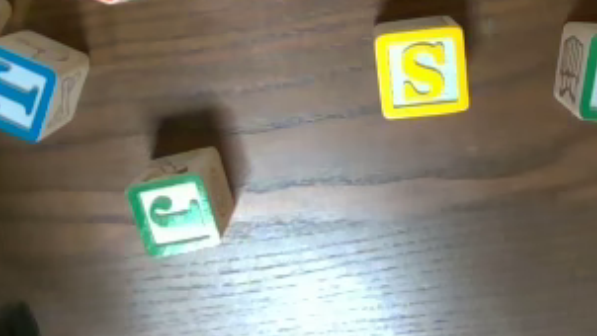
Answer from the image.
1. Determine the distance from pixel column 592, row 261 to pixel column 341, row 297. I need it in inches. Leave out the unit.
4.2
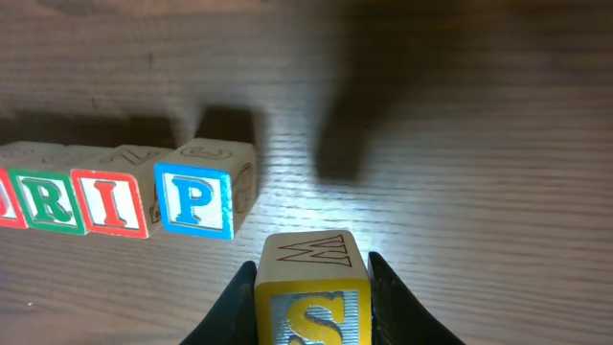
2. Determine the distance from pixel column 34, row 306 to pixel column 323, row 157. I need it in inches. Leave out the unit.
9.1
